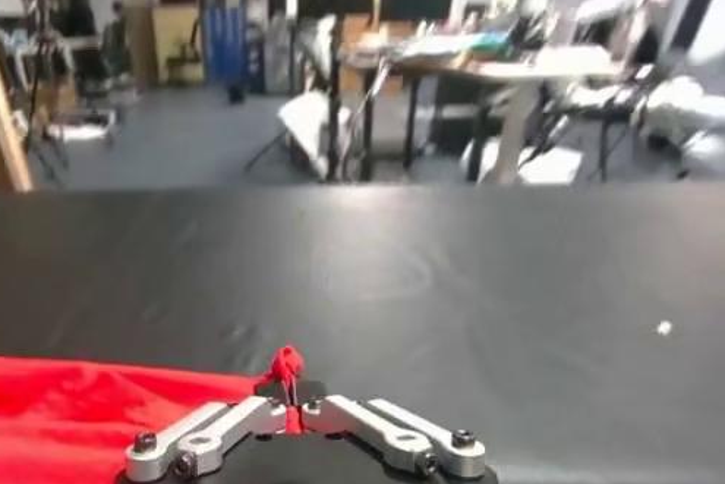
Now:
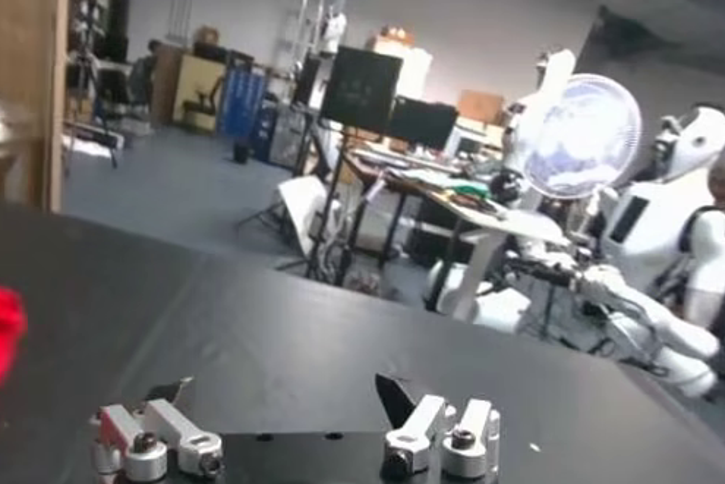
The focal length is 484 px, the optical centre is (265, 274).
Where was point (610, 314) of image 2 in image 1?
[687, 139]
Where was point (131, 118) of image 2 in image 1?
[116, 90]
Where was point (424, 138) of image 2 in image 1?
[424, 11]
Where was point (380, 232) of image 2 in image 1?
[397, 133]
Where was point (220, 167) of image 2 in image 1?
[218, 114]
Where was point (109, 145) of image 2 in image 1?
[101, 124]
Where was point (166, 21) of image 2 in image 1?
out of view
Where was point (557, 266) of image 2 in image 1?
[609, 102]
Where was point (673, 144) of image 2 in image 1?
out of view
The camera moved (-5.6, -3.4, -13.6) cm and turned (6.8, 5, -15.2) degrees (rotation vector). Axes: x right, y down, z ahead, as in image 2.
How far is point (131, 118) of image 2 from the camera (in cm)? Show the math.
Match in image 1: (116, 90)
Lens distortion: small
With the camera's turn undone = (116, 90) rotated by (-6.8, -5, 15.2) degrees = (122, 112)
Disparity in x = 122 - 131 = -9 px, too small to triangulate
Depth ≈ 570.1 cm
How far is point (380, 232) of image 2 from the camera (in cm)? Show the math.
Match in image 1: (397, 133)
Lens distortion: small
With the camera's turn undone = (397, 133) rotated by (-6.8, -5, 15.2) degrees = (374, 227)
Disparity in x = 374 - 380 = -6 px, too small to triangulate
Depth ≈ 392.2 cm
